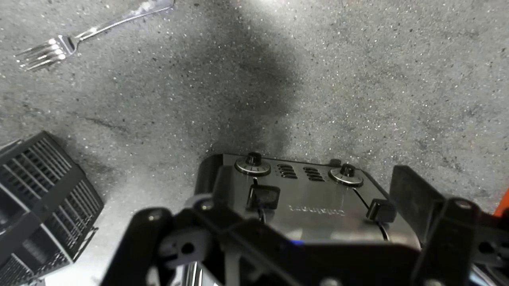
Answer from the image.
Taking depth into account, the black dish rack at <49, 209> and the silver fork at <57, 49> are 19.3 centimeters apart.
